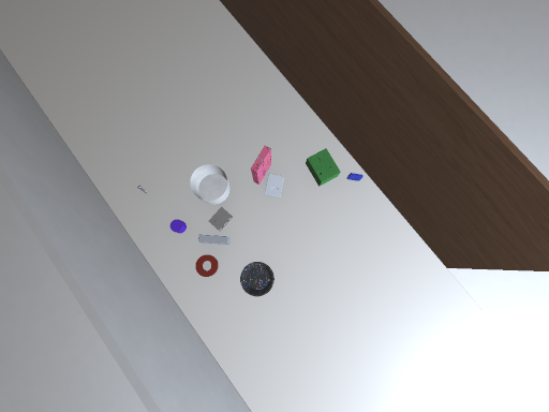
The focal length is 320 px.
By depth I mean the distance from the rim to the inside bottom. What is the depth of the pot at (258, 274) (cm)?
~6.1 cm
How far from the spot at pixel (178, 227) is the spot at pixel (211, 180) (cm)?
~19.2 cm
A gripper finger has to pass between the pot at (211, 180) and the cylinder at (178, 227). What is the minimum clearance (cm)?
~9.0 cm
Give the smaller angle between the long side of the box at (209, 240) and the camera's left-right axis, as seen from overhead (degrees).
~4 degrees
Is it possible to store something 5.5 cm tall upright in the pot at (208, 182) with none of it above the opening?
Yep
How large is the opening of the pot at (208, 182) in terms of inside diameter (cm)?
~11.5 cm
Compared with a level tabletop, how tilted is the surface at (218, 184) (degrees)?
~0 degrees
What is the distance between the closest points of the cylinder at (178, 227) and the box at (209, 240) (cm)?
~5.8 cm
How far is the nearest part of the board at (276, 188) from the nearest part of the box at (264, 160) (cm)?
~1.2 cm
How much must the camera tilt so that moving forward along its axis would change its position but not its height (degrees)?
~80 degrees
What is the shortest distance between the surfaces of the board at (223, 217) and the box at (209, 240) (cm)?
~1.8 cm
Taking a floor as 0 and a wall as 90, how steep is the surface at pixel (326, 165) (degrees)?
~1 degree
